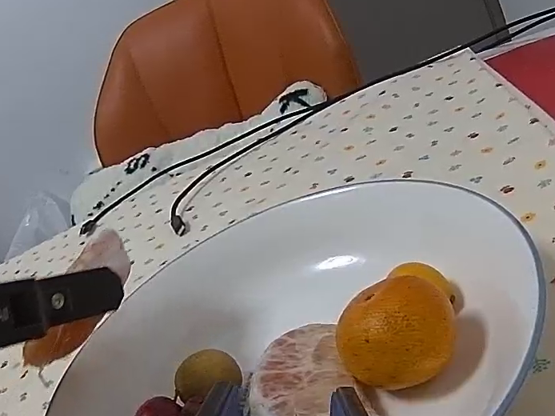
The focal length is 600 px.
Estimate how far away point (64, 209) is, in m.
1.686
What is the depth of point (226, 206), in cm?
45.2
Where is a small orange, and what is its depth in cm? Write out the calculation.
Pixel: (395, 334)
Edges: (342, 360), (452, 309)
Size in the image = sqrt((452 - 342)**2 + (360 - 309)**2) = 121 px
Physical size ~ 4.1 cm
Distance from the camera = focal length * physical size / size in the image = 600 * 4.1 / 121 = 20.3 cm
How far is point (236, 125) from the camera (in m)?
0.853
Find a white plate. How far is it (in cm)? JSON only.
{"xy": [289, 266], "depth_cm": 29.4}
